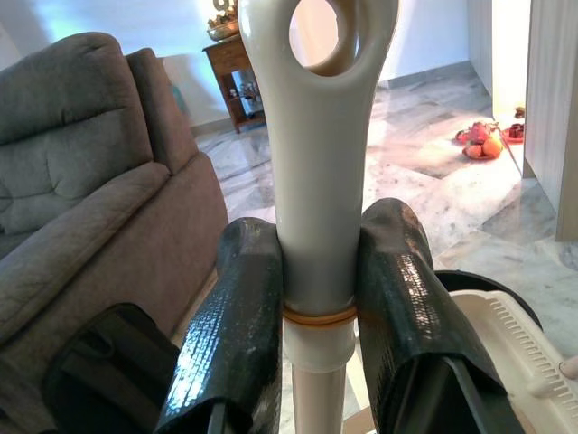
Measured in 3D, the distance from pixel (521, 147) to pixel (139, 399) is 161 cm.
Out of pixel (344, 171) and pixel (18, 297), closest to the camera is pixel (344, 171).
Measured in 3D, the distance from pixel (320, 368) to pixel (466, 197) is 143 cm.
In this photo, of pixel (466, 197) and pixel (139, 399), the more distant one is pixel (466, 197).
Along the camera's viewing axis, pixel (320, 368) is 11 cm out.
